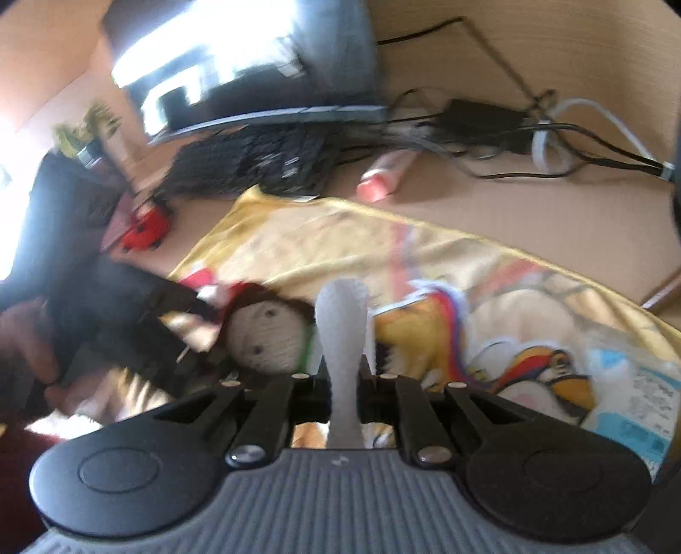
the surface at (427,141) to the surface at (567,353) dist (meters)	0.286
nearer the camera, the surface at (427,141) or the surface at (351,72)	surface at (351,72)
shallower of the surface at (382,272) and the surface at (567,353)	surface at (567,353)
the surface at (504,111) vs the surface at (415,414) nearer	surface at (415,414)
